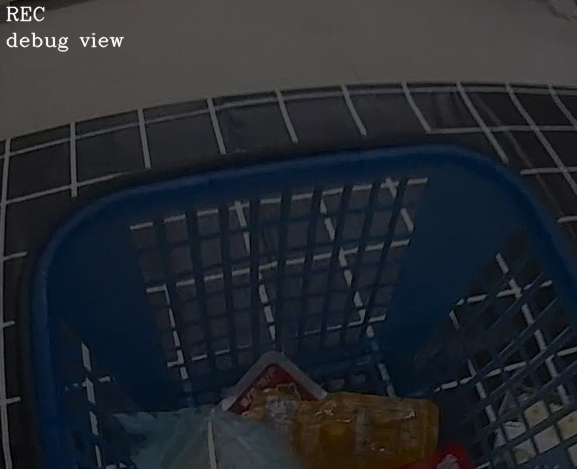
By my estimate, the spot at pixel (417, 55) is 1.25m from the camera.
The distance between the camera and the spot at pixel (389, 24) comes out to 1.33m.
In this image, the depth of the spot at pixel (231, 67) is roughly 1.16m.
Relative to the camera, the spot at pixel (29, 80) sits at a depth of 1.13m.
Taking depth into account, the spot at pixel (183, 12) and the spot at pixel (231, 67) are 0.28m apart.
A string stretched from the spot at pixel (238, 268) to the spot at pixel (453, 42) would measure 1.29m.
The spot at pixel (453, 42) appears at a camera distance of 1.32m.
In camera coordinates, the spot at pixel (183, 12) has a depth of 1.29m.
